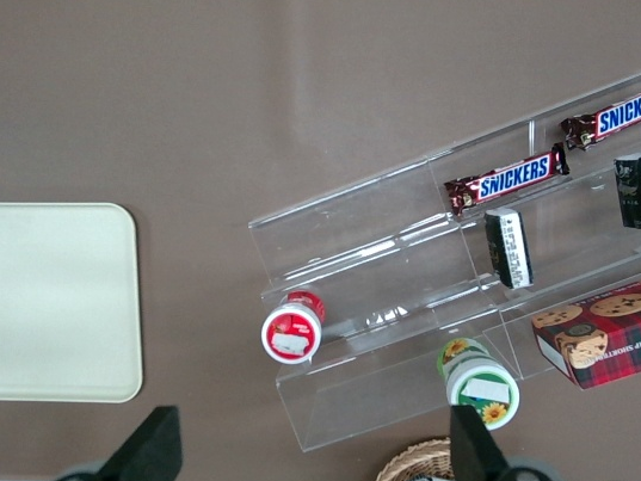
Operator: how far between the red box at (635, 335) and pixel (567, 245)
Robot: 223 mm
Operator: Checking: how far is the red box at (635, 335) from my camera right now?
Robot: 350 mm
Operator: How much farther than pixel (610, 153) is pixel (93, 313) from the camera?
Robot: 95 mm
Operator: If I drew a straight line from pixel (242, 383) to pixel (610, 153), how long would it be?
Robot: 524 mm
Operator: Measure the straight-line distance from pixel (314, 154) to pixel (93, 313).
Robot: 346 mm
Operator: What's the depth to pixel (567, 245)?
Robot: 555 mm
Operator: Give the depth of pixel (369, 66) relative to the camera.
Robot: 556 mm
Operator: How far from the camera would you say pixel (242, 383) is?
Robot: 614 mm
